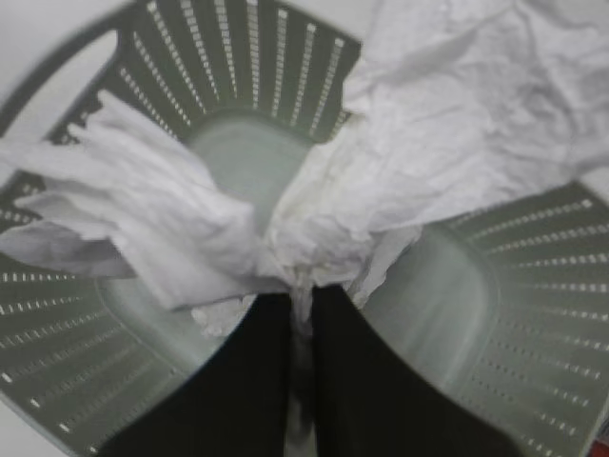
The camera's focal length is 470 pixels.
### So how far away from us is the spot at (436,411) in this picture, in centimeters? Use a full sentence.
The spot at (436,411) appears at a camera distance of 6.4cm.

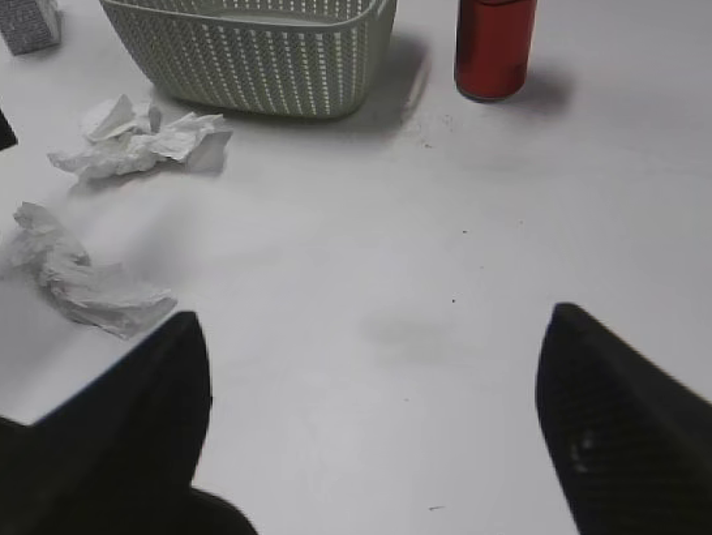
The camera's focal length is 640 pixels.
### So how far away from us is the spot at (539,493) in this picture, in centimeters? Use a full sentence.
The spot at (539,493) appears at a camera distance of 30.3cm.

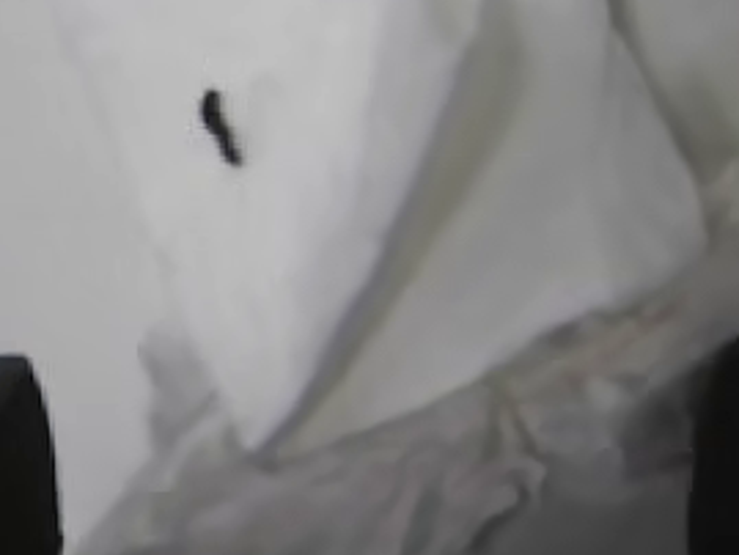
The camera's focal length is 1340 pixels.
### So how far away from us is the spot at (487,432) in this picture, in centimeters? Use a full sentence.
The spot at (487,432) appears at a camera distance of 10.0cm.

